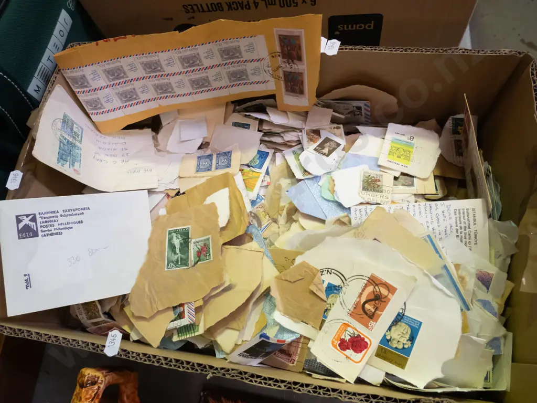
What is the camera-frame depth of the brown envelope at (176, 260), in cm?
35.5
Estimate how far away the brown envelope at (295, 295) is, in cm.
31.6
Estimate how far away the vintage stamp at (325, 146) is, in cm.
37.0
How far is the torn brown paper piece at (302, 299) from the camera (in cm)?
31.6
